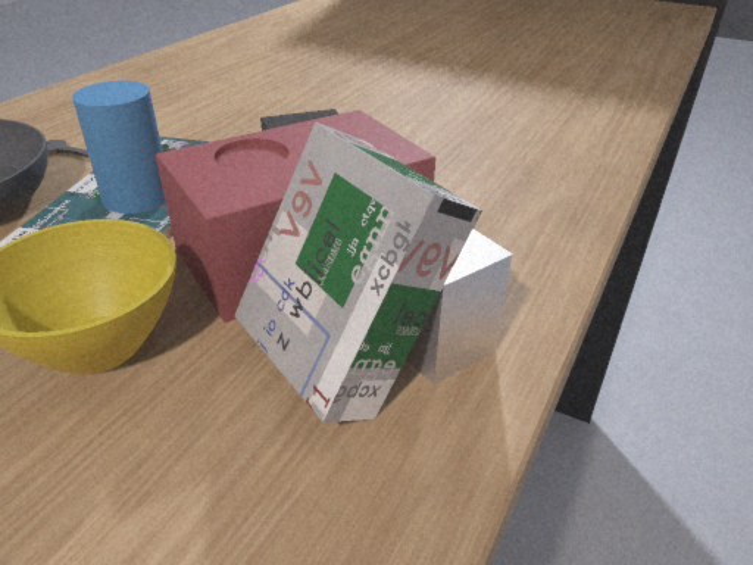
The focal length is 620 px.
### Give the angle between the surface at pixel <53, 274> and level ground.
About 62 deg

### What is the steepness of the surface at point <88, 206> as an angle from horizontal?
About 0 deg

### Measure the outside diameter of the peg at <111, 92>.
About 4cm

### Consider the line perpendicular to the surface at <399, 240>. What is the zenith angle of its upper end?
About 60 deg

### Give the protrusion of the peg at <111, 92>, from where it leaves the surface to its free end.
About 7cm

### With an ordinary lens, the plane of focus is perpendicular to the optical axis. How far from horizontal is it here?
About 53 deg

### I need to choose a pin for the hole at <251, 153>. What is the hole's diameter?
About 4cm

